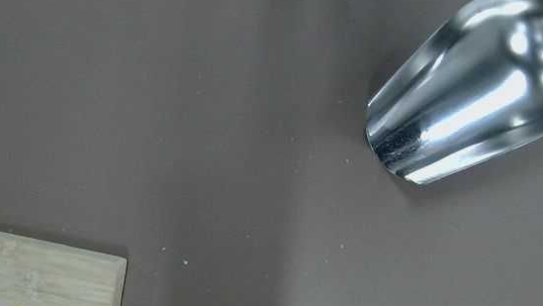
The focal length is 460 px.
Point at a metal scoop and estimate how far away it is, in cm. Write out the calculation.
Pixel: (478, 82)
Edge pixels: (469, 3), (525, 144)
Apparent span = sqrt((525 - 469)**2 + (144 - 3)**2) = 152 px
Real span ~ 9.8 cm
Distance from the camera = focal length * real span / apparent span = 460 * 9.8 / 152 = 29.7 cm
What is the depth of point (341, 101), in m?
0.332
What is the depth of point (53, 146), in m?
0.351
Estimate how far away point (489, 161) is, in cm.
32.4
